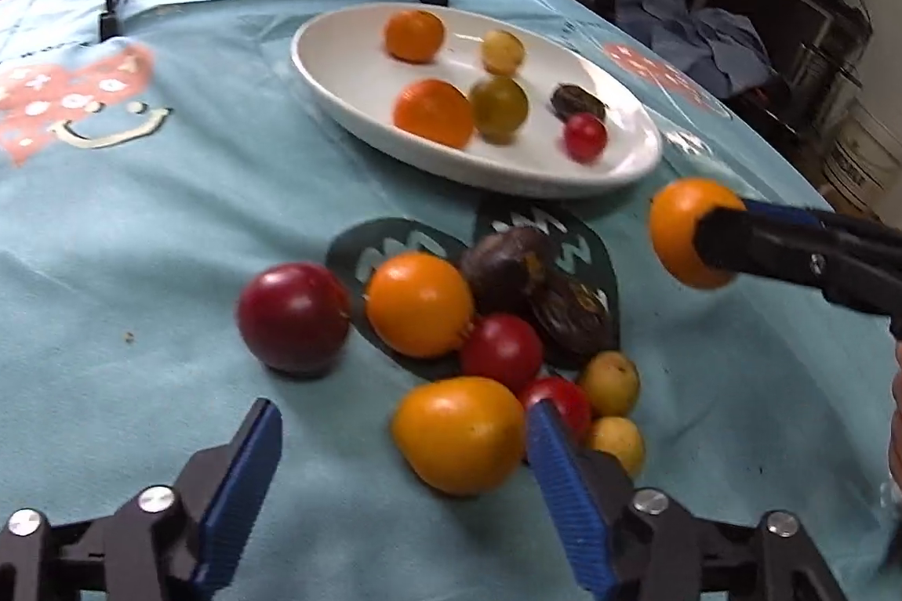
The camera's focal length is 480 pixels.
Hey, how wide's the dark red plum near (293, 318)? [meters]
0.039 meters
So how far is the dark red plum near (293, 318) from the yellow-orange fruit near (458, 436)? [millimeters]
62 millimeters
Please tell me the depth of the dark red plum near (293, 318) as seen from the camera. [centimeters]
14.9 centimeters
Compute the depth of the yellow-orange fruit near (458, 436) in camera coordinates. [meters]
0.131 meters
